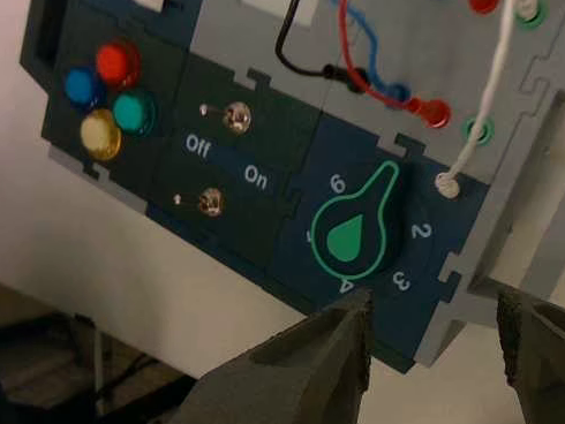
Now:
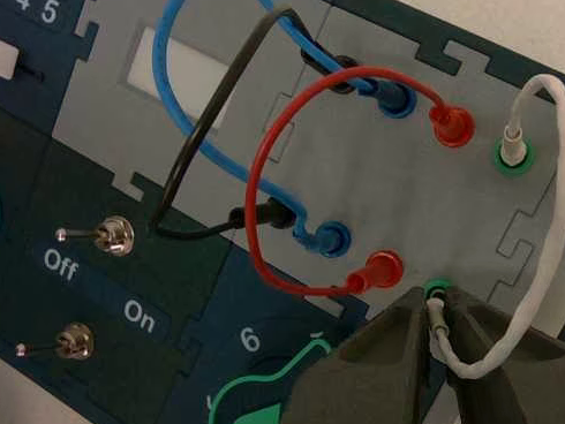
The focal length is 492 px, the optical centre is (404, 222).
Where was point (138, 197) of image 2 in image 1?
[252, 87]
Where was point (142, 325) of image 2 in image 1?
[258, 184]
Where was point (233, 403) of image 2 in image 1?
[327, 220]
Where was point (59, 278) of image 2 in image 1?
[197, 156]
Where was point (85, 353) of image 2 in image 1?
[217, 210]
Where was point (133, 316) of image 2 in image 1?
[251, 178]
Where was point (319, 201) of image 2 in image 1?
[387, 68]
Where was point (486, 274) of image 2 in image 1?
[512, 109]
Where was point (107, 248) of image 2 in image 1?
[232, 125]
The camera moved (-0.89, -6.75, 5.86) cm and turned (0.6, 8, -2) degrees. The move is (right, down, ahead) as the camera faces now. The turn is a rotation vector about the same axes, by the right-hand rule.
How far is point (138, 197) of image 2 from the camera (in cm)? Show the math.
Match in image 1: (252, 87)
Lens distortion: small
Corrected for the turn = (252, 87) rotated by (-0.6, -8, 2) degrees = (179, 79)
Parallax in y = 79 − 197 = -118 px
Pixels from centre = 79 − 222 = -143 px
Depth = (focal length × move down − pixels from centre × move ahead) / parallax = (492 × (-6.75) − (-143) × 5.86) / (-118) = (-3321 − (-837.98)) / (-118) = -2483.02 / (-118) = 21.0 cm
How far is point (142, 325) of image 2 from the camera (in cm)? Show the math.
Match in image 1: (258, 184)
Lens distortion: small
Corrected for the turn = (258, 184) rotated by (-0.6, -8, 2) degrees = (181, 181)
Parallax in y = 181 − 325 = -144 px
Pixels from centre = 181 − 222 = -41 px
Depth = (focal length × move down − pixels from centre × move ahead) / parallax = (492 × (-6.75) − (-41) × 5.86) / (-144) = (-3321 − (-240.26)) / (-144) = -3080.74 / (-144) = 21.4 cm
